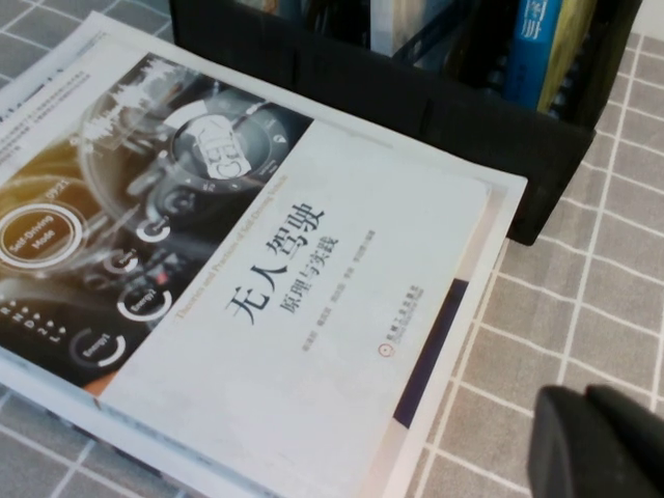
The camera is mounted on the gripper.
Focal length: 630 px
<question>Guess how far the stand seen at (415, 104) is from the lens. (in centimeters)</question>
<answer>34.1cm</answer>
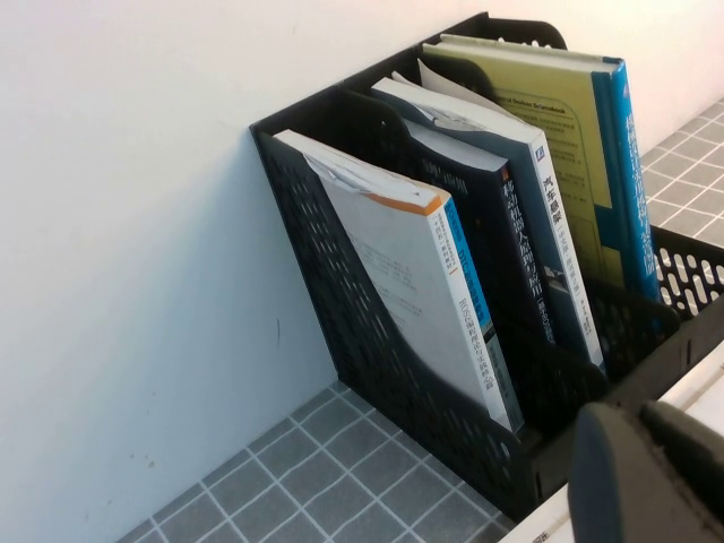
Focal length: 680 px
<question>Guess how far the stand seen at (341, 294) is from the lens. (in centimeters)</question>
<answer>56.4cm</answer>
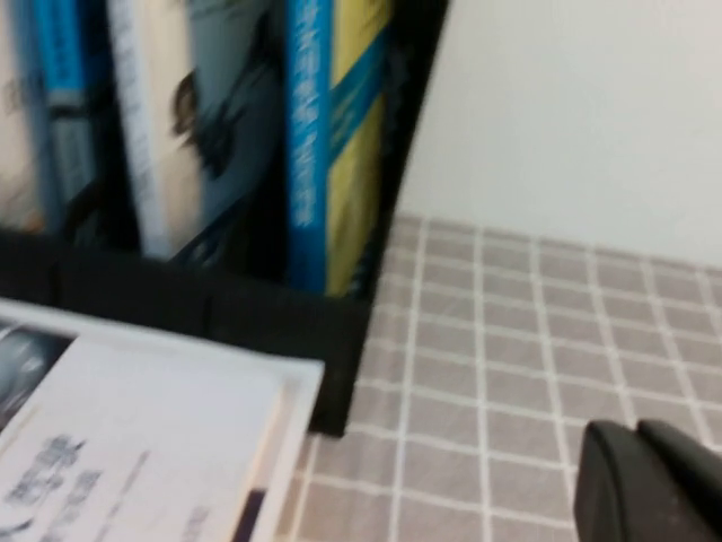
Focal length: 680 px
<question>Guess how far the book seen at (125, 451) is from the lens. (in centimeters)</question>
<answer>28.6cm</answer>
